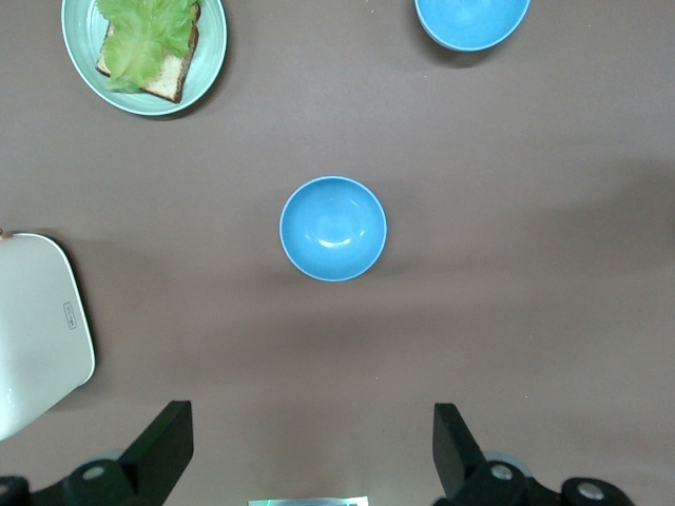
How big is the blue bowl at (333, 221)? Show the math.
Physical span ≈ 13.5 cm
Edge pixels: (280, 228), (386, 228)
Apparent span = 386 - 280 = 106 px
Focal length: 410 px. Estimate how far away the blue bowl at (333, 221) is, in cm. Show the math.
Depth = focal length × physical span / apparent span = 410 × 13.5 / 106 = 52.2 cm
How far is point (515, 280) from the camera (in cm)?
58.0
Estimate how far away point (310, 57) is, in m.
0.52
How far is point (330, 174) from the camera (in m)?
0.55
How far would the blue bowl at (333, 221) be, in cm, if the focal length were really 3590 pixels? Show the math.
Depth = focal length × physical span / apparent span = 3590 × 13.5 / 106 = 457.2 cm
